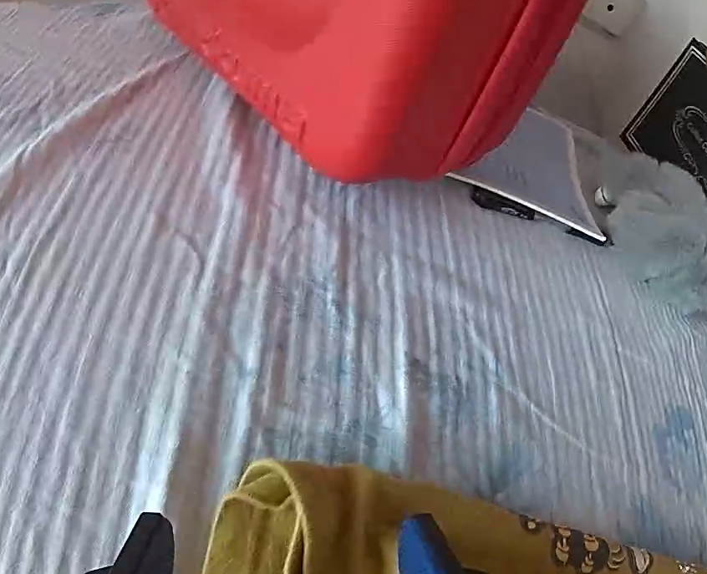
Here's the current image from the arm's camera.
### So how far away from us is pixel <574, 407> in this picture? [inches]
10.5

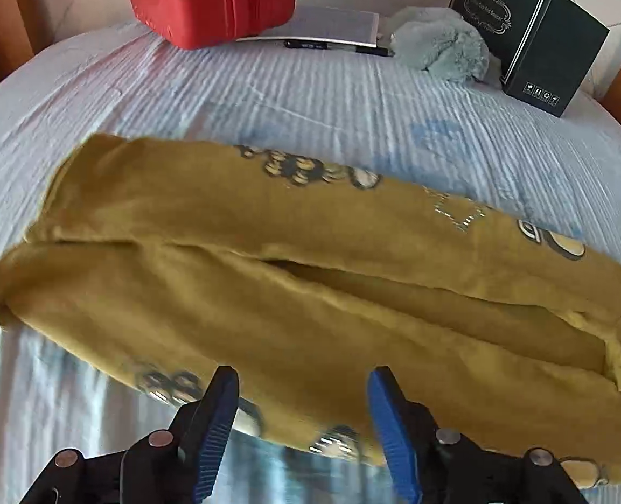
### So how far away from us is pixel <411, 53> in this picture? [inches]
13.2

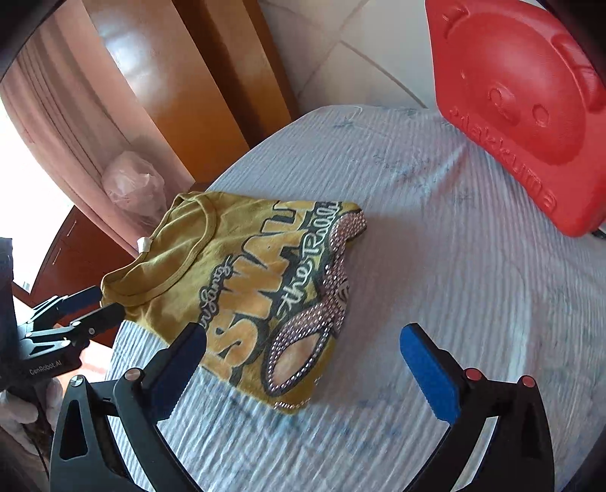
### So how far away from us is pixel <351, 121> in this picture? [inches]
13.2

